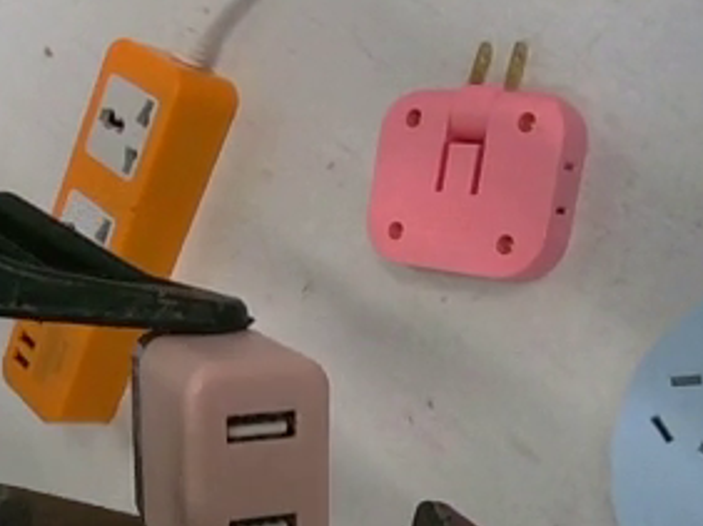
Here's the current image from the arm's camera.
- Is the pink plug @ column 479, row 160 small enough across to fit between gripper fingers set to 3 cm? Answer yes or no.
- no
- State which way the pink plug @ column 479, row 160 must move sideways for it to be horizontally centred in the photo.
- left
